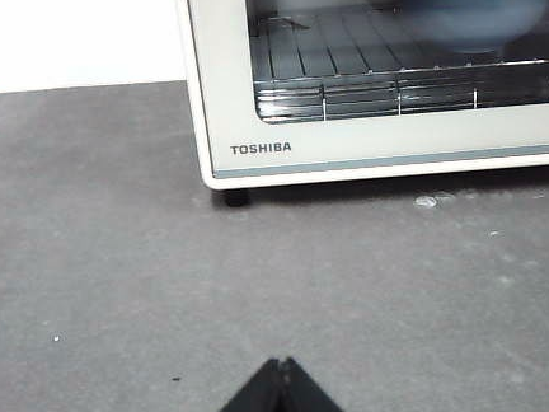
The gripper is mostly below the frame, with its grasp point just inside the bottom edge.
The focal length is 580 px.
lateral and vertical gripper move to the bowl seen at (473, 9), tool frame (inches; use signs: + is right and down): +4.6, -3.6
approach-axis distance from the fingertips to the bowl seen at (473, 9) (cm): 27.9
